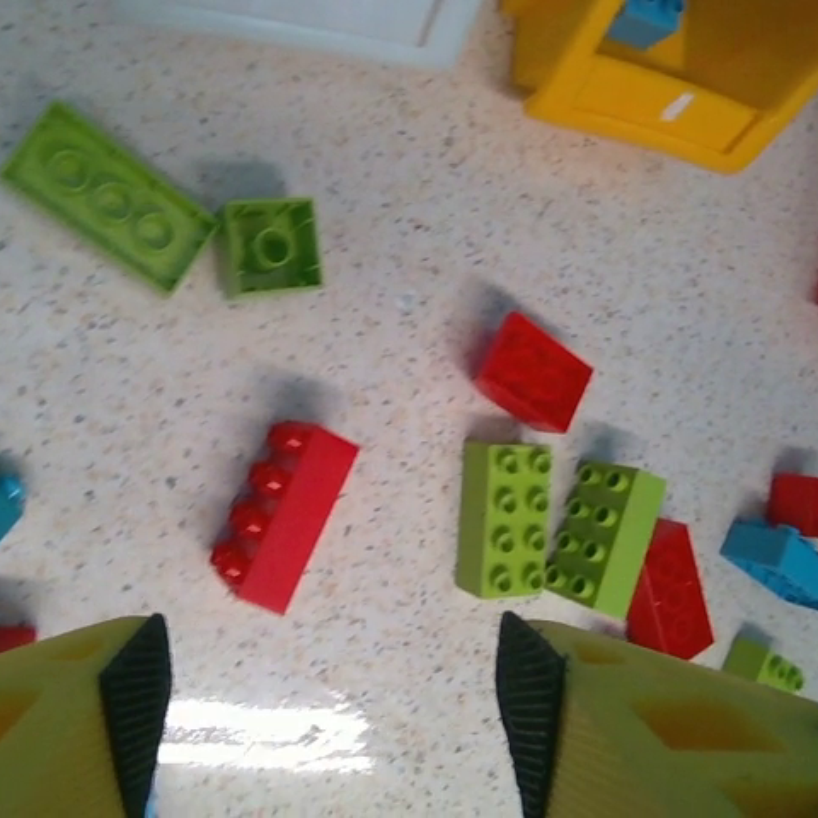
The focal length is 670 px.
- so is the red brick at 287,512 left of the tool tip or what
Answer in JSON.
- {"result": true}
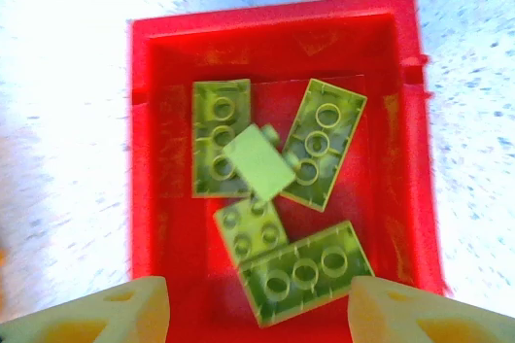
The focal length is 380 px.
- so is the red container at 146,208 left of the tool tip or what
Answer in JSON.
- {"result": true}
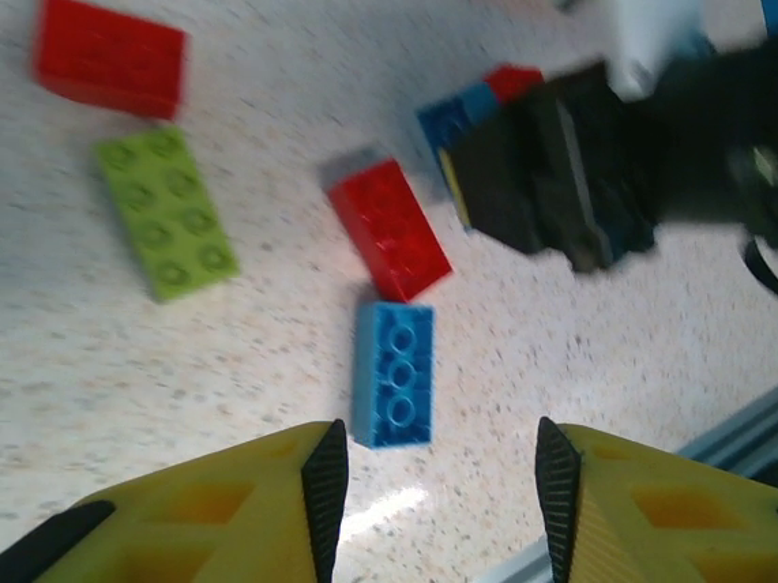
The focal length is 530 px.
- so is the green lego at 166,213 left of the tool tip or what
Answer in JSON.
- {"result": true}
